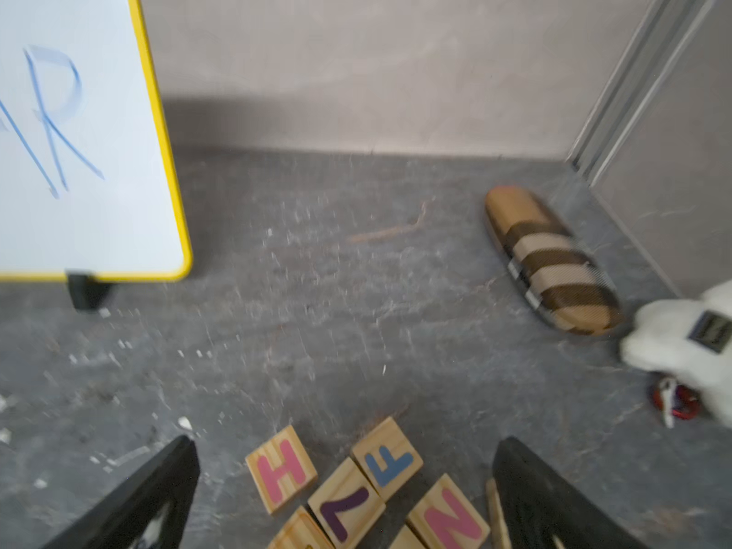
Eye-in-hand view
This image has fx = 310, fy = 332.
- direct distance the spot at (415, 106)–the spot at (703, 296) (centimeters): 34.3
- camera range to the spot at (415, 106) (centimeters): 42.1
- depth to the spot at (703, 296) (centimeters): 23.7
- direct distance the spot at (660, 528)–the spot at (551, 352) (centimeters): 10.0
